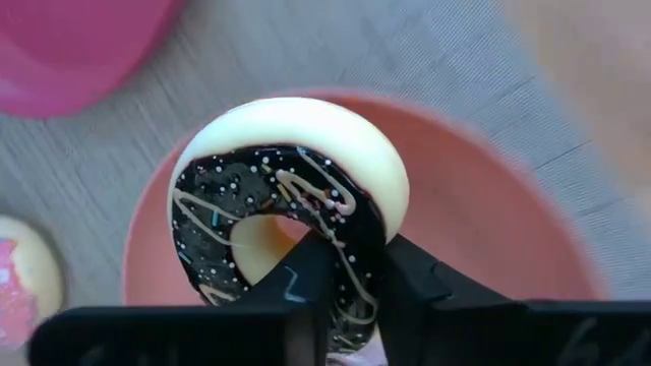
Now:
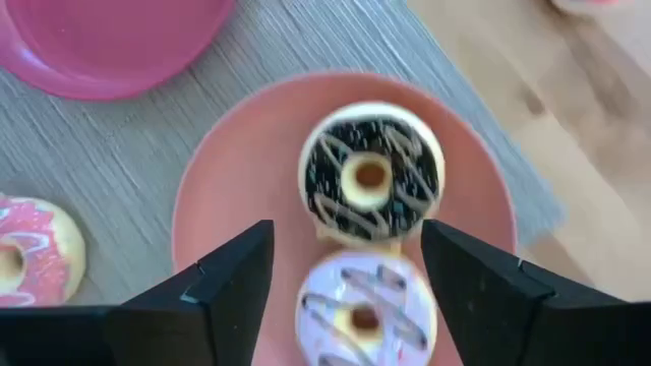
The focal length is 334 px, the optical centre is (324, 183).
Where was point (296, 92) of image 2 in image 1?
hidden
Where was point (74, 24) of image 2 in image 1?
[15, 2]
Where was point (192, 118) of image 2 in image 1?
[156, 132]
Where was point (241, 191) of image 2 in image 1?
hidden
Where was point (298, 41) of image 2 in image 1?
[290, 21]
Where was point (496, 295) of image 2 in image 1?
on the gripper
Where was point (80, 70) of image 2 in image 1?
[27, 65]
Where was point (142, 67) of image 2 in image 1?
[92, 63]
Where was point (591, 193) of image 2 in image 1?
out of view
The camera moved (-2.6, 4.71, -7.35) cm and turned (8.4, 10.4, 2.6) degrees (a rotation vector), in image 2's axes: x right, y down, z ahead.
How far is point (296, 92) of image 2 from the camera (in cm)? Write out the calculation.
Match in image 1: hidden, so can't triangulate
Depth by eye ≈ 19.1 cm
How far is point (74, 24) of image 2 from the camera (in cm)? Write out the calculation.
Match in image 1: (15, 2)
Lens distortion: small
Corrected for the turn = (15, 2) rotated by (-8.4, -10.4, -2.6) degrees = (-100, 48)
Disparity in x = -100 - 74 = -174 px
Pixels from centre = -100 - 324 = -424 px
Depth = (focal length · move right - pixels from centre · move ahead) / disparity = (334 · (-2.6) - (-424) · (-7.35)) / (-174) = (-868.4 - 3116.4) / (-174) = -3984.8 / (-174) = 22.9 cm
